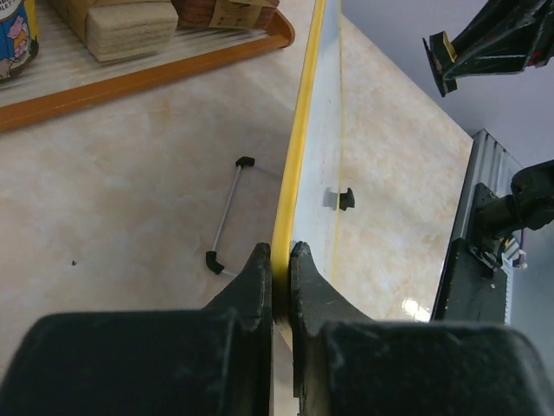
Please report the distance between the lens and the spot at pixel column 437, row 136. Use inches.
27.9 in
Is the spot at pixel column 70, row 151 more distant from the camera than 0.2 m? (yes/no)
yes
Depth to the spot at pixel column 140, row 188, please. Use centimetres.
35.4 cm
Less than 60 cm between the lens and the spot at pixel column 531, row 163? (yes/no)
no
